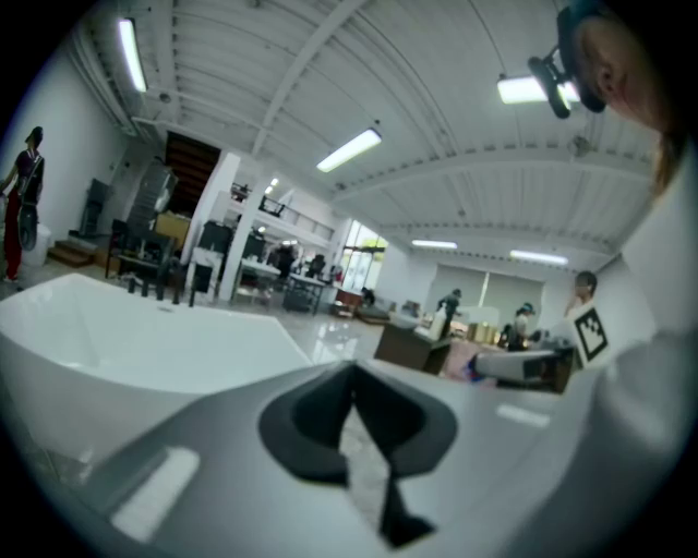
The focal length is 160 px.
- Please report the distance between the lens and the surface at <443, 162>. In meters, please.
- 1.659m or so.
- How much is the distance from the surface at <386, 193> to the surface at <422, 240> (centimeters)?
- The distance is about 179.9cm.
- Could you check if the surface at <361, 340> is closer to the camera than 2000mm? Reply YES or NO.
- NO
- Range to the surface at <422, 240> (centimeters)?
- 417.1cm from the camera.
